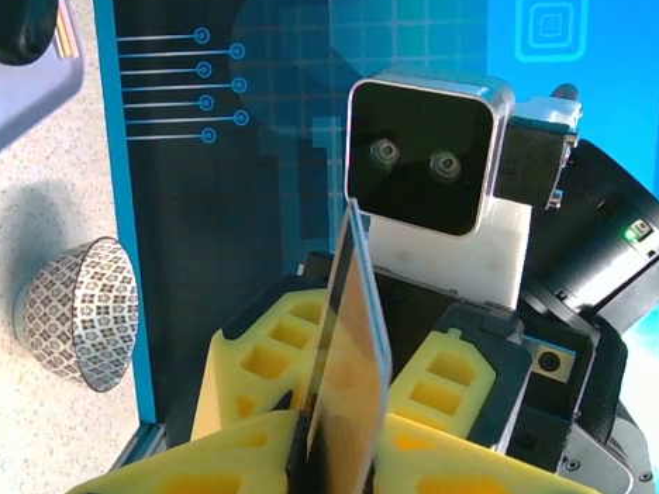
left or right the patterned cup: Left
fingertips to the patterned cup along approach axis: 24.7 centimetres
